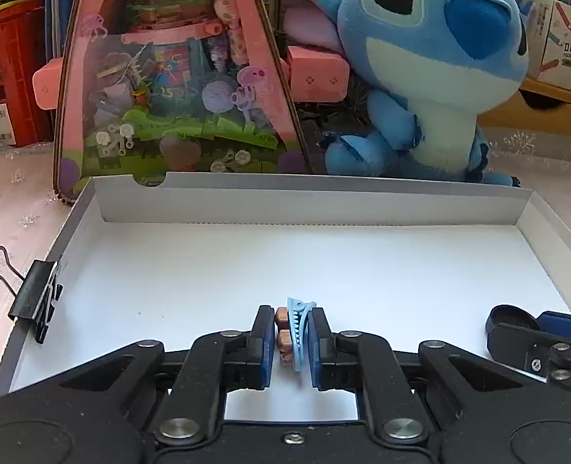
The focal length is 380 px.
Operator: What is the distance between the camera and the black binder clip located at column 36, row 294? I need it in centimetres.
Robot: Looks like 13.6 centimetres.
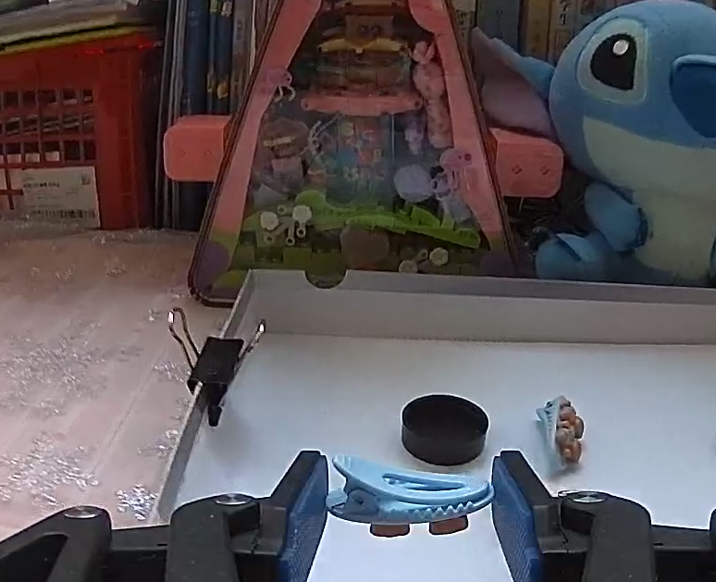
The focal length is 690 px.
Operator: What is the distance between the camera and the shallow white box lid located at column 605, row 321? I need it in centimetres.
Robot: Looks like 34.3 centimetres.
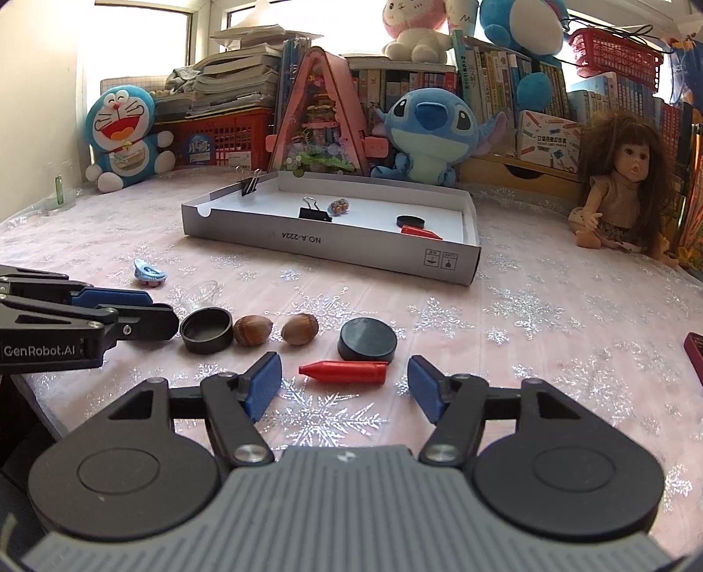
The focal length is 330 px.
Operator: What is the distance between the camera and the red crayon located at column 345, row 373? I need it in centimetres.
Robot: Looks like 15.9 centimetres.
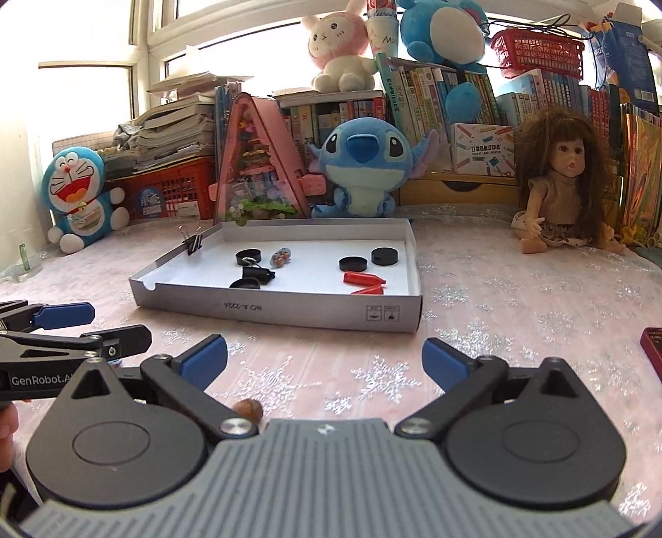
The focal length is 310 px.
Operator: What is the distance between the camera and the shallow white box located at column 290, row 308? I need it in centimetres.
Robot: Looks like 25.5 centimetres.
